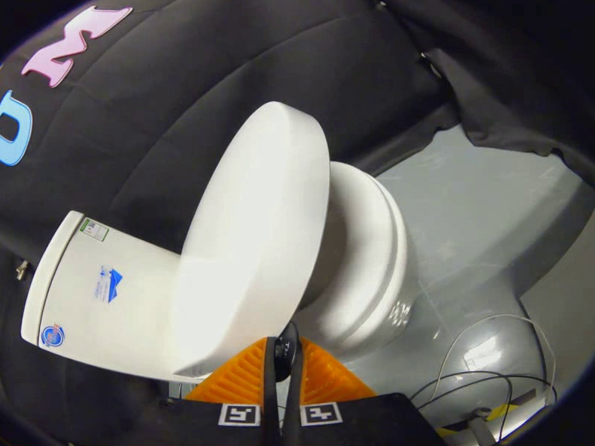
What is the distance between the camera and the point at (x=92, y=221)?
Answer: 16 in
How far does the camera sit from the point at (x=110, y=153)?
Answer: 21 in
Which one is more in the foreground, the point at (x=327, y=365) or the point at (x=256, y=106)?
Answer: the point at (x=327, y=365)
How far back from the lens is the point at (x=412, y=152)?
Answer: 29 in
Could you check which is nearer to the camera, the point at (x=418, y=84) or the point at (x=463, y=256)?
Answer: the point at (x=463, y=256)
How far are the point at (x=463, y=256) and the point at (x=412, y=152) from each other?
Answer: 17 in
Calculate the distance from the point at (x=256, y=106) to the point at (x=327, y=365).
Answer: 26 in
